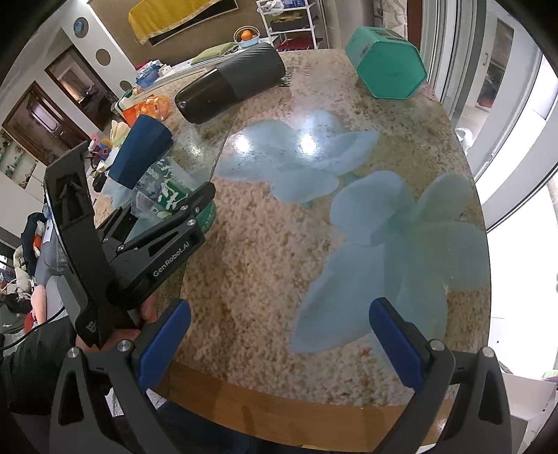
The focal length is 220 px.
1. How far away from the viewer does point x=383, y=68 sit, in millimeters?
Maybe 191 mm.
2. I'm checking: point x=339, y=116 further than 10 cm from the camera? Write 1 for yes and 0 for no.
1
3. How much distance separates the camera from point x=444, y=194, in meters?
It's 0.177 m away.
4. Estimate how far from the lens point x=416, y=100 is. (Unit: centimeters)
The camera is 22.8 cm from point x=416, y=100.
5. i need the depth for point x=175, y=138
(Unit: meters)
Maybe 0.315 m.
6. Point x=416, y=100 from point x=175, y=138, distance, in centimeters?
40.6 cm or so.
